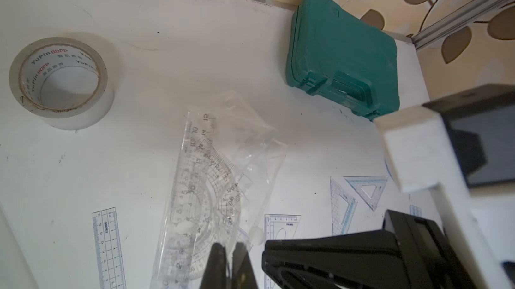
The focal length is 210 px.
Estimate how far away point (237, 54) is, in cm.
39.3
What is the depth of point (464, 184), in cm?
8.9
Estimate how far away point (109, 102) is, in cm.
28.8
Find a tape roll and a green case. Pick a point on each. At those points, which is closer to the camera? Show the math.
Tape roll: pixel (58, 74), depth ≈ 28.8 cm
Green case: pixel (342, 54), depth ≈ 40.3 cm
Depths: 28.8 < 40.3
Closer to the camera: tape roll
